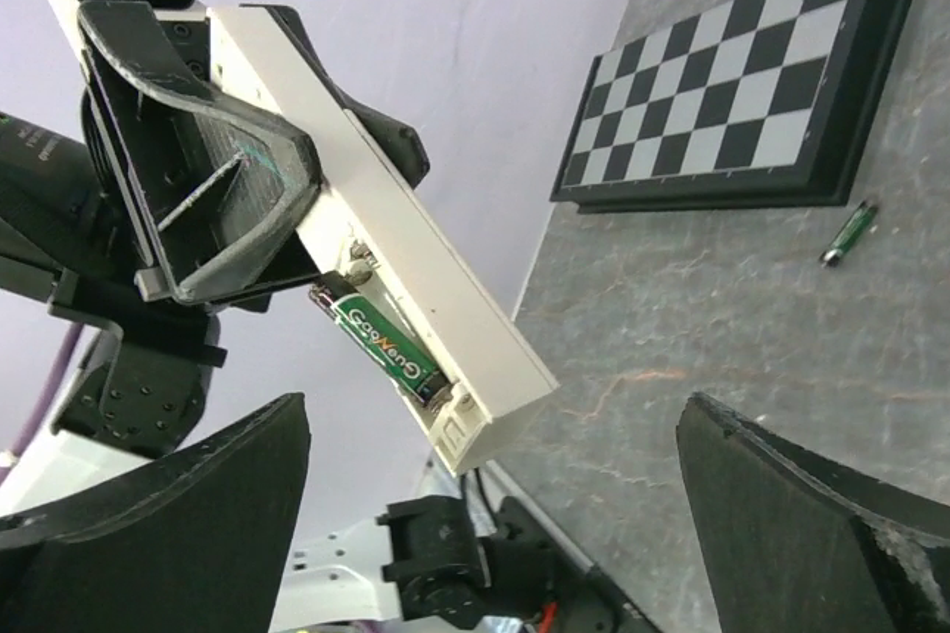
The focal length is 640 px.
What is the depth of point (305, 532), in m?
0.786
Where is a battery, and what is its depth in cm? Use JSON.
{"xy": [856, 224], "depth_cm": 37.9}
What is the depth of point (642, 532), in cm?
47.0
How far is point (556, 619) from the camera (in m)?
0.514
